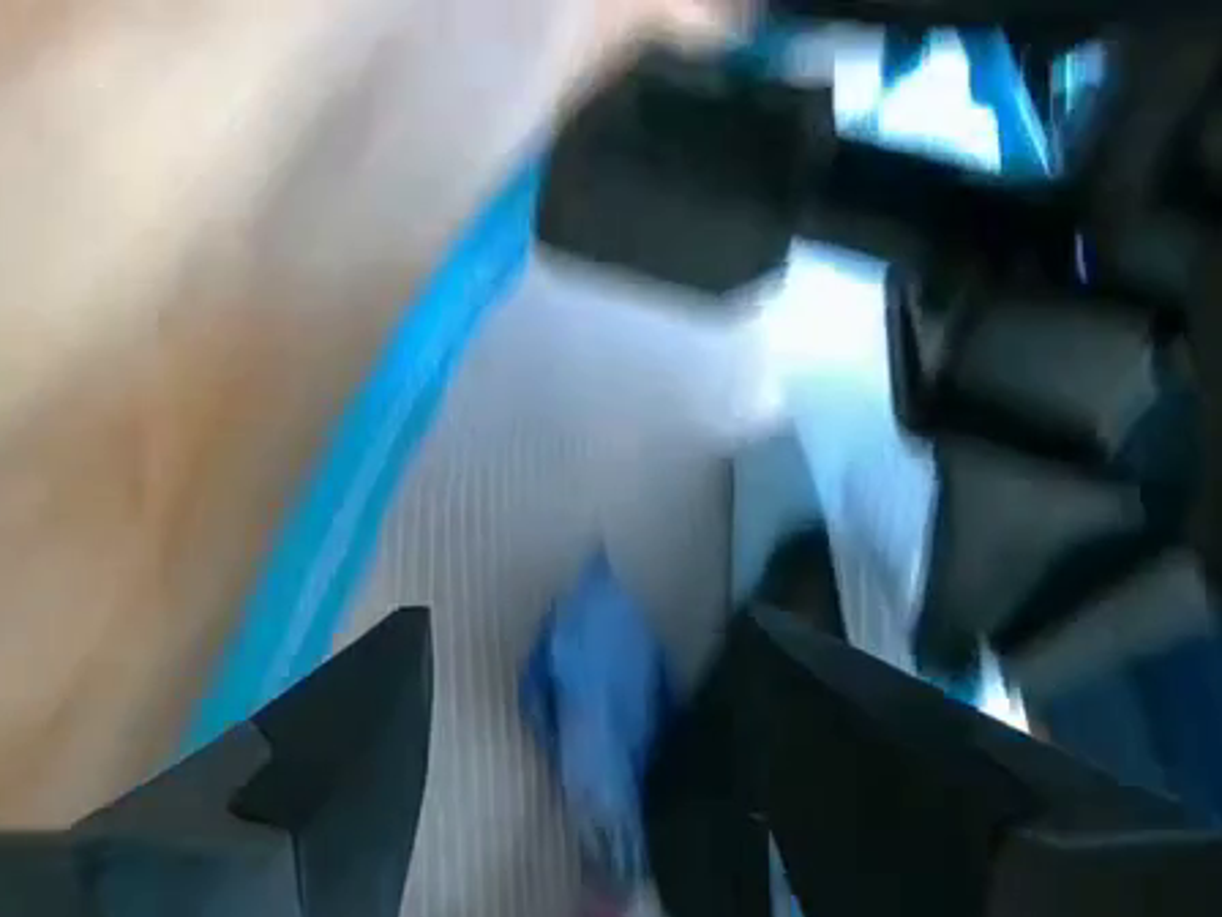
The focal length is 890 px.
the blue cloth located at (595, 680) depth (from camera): 16.3cm.
